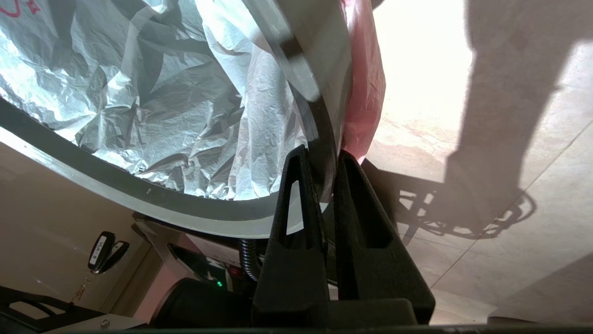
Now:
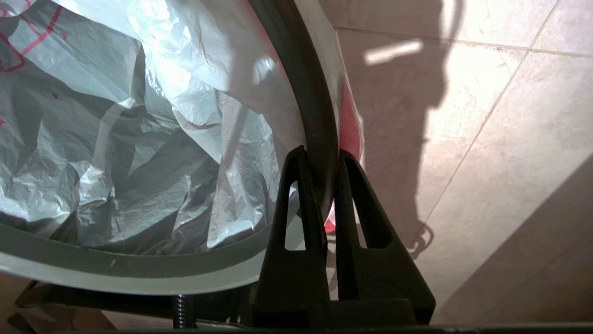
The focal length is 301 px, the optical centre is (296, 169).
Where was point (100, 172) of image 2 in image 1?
[127, 80]
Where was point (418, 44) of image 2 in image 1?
out of view
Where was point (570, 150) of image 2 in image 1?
out of view
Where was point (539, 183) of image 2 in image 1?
out of view
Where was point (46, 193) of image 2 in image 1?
[76, 91]
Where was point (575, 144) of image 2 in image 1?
out of view
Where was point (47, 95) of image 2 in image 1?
out of view
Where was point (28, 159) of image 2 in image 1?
[63, 56]
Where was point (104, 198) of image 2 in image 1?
[128, 106]
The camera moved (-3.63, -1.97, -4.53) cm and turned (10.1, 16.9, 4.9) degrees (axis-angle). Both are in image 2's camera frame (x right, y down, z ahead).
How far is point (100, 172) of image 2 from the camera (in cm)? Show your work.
In image 1: (127, 80)
Lens distortion: small
With the camera's turn undone = (127, 80) rotated by (-10.1, -16.9, -4.9) degrees = (-15, 143)
Disparity in x = -15 - 100 = -115 px
Pixels from centre = -15 - 296 = -311 px
Depth = (focal length * move right - pixels from centre * move ahead) / disparity = (301 * (-3.63) - (-311) * (-4.53)) / (-115) = (-1092.63 - 1408.83) / (-115) = -2501.46 / (-115) = 21.8 cm
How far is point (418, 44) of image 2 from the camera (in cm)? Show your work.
In image 1: out of view, so can't triangulate
Depth ≈ 36.1 cm
